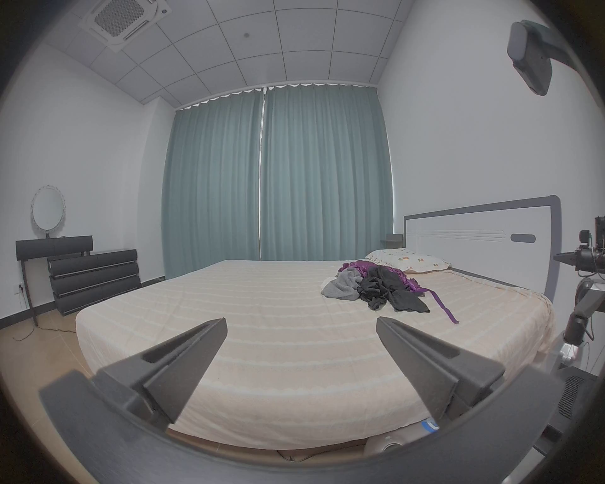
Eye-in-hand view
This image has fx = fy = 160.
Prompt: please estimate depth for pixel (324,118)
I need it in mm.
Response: I'd estimate 1863 mm.

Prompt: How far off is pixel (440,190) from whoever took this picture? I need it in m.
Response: It's roughly 1.051 m from the lens.

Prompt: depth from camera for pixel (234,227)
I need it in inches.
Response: I'd say 79.3 in.

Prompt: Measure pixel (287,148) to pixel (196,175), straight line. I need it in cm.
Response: About 134.6 cm, straight-line.

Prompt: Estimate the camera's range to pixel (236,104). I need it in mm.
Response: It's roughly 1896 mm from the lens.

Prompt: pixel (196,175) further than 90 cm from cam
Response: yep

